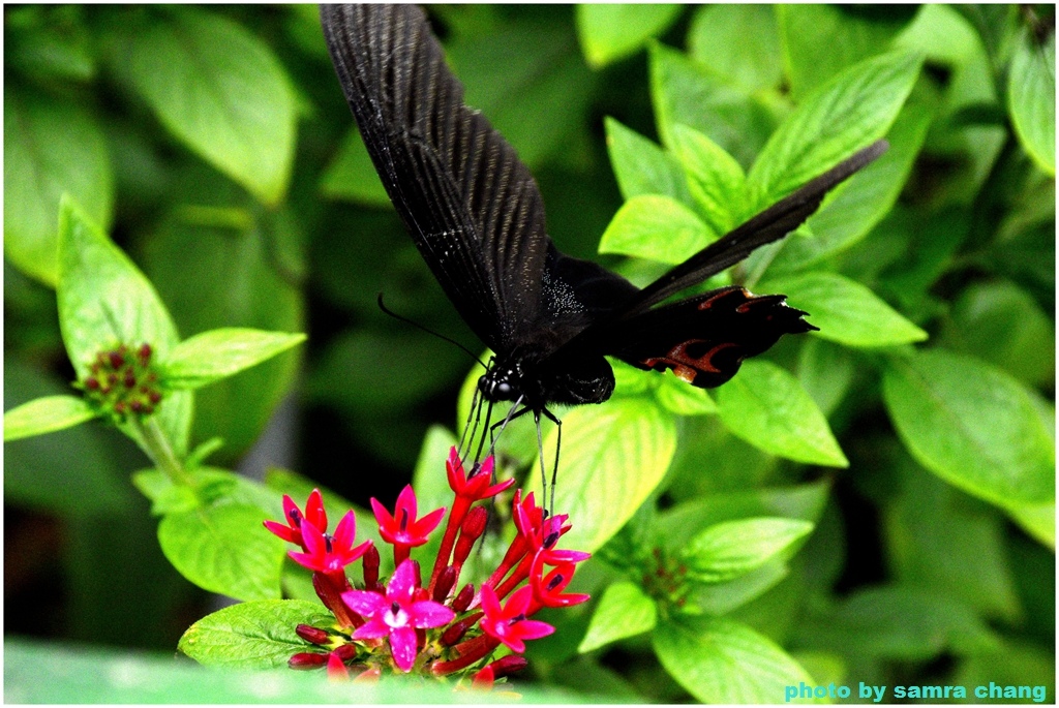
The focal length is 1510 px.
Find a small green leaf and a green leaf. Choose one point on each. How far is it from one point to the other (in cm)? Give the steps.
Small green leaf: at (218, 95), depth ~ 34.1 cm
Green leaf: at (230, 306), depth ~ 37.6 cm
Difference in the image plane ~ 4.7 cm
Depth difference = 37.6 - 34.1 = 3.5 cm
Straight-line distance = sqrt(difference in the image plane**2 + depth difference**2) = sqrt(4.7**2 + 3.5**2) = 5.9 cm
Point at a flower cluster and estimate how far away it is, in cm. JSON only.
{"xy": [440, 602], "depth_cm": 23.9}
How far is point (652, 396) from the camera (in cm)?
27.2
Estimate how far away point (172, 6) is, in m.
0.356
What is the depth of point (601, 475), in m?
0.261
